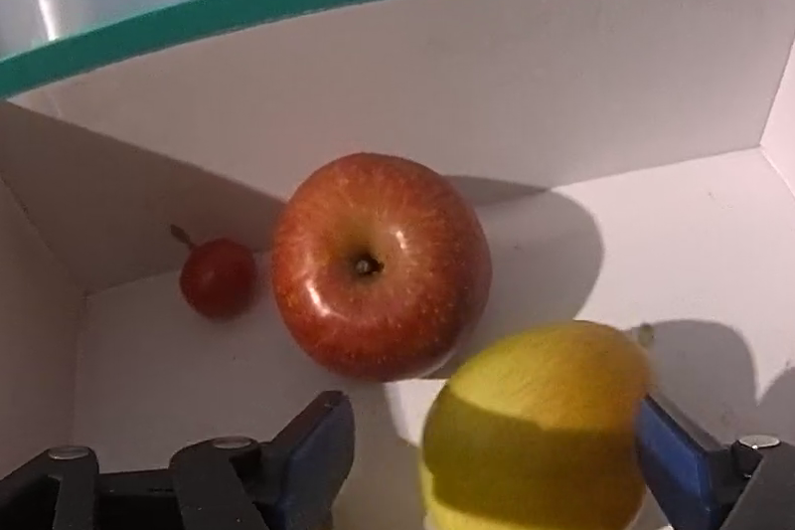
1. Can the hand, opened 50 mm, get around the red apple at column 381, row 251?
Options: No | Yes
No
